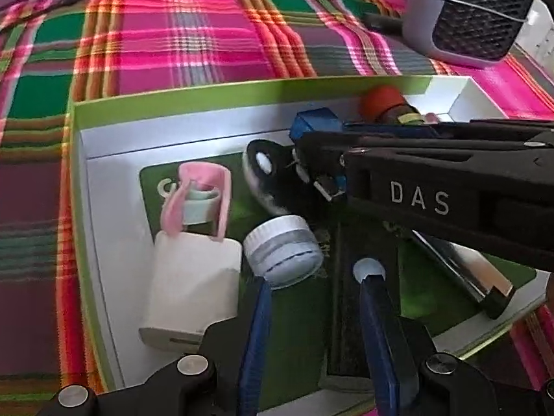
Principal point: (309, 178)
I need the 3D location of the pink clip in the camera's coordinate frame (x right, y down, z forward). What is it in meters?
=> (-0.039, 0.005, 0.137)
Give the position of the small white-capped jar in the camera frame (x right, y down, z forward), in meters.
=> (-0.010, 0.024, 0.144)
